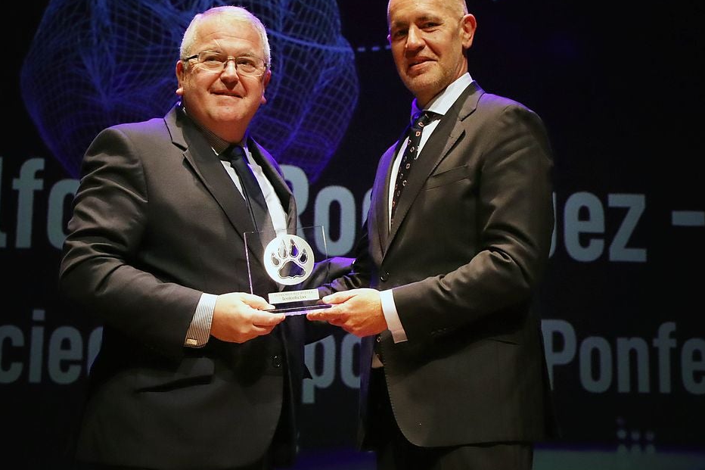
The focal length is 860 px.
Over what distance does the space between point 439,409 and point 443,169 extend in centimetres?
64

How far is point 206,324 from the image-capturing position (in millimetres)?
2149

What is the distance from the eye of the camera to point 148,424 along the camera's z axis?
7.20 feet

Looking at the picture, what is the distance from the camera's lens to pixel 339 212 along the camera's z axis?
14.5ft

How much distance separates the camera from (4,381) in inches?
166

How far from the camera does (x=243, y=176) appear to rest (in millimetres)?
2482

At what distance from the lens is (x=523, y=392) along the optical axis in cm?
225

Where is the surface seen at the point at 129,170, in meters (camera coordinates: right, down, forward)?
(-0.59, -0.17, 2.28)

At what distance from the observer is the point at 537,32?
14.8 feet

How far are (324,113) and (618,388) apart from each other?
6.74ft

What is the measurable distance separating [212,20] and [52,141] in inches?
84.4

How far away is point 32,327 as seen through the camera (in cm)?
425

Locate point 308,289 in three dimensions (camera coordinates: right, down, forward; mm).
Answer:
(-118, 146, 2307)

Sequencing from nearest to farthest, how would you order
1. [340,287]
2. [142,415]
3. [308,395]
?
[142,415]
[340,287]
[308,395]

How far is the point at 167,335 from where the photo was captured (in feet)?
7.04

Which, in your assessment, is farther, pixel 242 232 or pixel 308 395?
pixel 308 395

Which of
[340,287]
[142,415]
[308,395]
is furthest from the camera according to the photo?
[308,395]

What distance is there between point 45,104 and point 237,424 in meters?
2.71

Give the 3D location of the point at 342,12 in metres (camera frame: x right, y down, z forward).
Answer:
(-0.05, -1.15, 4.46)

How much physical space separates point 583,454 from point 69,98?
3.15m

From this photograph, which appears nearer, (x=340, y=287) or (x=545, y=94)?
(x=340, y=287)

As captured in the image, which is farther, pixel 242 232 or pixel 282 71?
pixel 282 71

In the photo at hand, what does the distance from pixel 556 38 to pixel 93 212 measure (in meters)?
3.02
